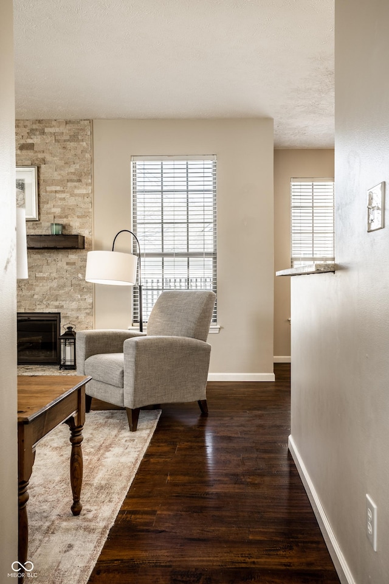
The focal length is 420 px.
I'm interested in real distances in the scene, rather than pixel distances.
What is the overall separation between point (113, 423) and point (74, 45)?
9.51 ft

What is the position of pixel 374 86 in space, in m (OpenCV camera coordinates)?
(0.51, -0.58, 1.20)

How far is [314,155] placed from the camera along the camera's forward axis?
578cm

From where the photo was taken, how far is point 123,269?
389cm

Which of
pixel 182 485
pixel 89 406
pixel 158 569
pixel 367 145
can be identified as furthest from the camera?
pixel 89 406

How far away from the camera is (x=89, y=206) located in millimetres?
4723

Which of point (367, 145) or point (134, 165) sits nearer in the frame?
point (367, 145)

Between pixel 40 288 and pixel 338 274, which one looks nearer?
pixel 338 274

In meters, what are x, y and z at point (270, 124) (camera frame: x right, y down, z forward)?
(0.83, -1.84, 4.66)

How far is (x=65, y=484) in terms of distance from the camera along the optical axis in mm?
2162

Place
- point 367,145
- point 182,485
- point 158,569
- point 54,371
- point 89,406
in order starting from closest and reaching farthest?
1. point 367,145
2. point 158,569
3. point 182,485
4. point 89,406
5. point 54,371

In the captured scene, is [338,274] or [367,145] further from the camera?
[338,274]

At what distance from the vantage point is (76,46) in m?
3.27

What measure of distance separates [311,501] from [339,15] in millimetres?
2050

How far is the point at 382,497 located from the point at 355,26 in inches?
56.3

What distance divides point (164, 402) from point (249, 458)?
90 cm

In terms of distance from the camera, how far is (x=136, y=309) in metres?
4.76

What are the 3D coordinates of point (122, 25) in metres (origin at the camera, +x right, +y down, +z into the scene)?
(-0.51, -1.88, 2.99)

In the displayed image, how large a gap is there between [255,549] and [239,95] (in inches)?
149

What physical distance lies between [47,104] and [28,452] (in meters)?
4.00

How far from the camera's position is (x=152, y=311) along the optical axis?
3.81 meters

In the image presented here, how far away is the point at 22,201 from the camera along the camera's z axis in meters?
4.73

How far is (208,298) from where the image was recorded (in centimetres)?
354
